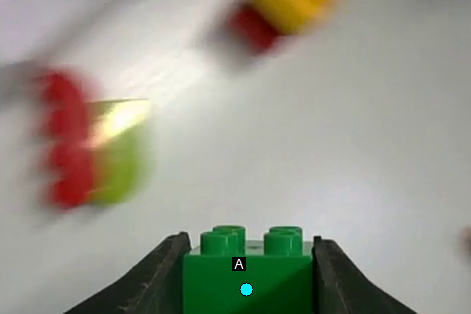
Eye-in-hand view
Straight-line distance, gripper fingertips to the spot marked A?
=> 1.9 centimetres.
